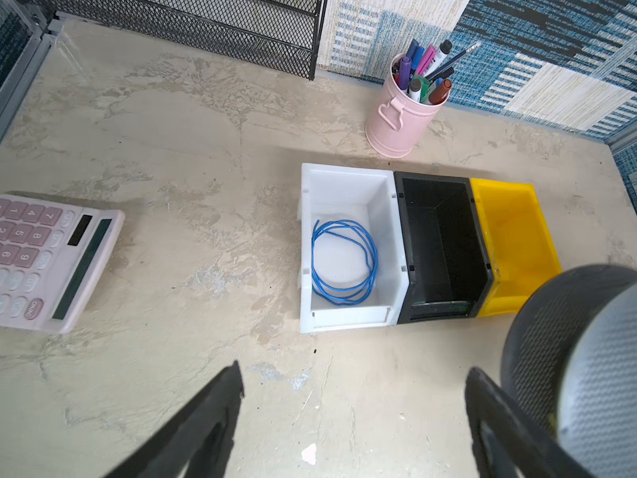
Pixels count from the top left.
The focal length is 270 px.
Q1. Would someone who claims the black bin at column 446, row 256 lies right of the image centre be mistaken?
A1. No

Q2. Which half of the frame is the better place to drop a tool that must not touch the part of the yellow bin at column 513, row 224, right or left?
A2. Left

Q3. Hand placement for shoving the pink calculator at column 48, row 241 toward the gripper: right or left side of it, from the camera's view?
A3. Left

